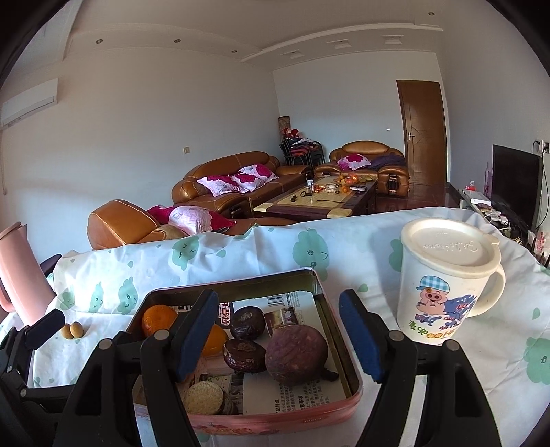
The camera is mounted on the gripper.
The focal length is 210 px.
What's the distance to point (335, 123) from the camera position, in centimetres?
369.8 centimetres
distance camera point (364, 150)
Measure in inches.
130.7 inches
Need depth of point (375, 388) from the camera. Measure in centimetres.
12.4 centimetres
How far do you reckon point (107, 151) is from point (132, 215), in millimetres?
1428 millimetres
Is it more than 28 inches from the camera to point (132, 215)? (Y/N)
Y
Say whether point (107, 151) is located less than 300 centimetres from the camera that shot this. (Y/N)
Y
